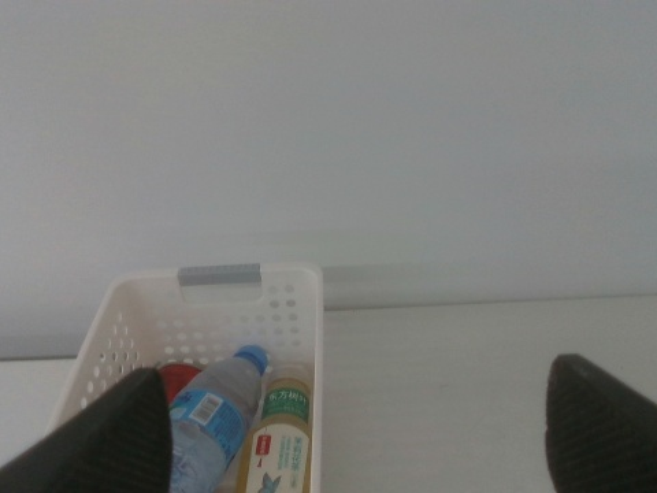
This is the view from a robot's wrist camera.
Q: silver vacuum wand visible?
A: no
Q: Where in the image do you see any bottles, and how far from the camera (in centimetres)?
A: x=214, y=419, 45.7cm
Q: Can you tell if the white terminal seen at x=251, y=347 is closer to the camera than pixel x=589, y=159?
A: white terminal not visible
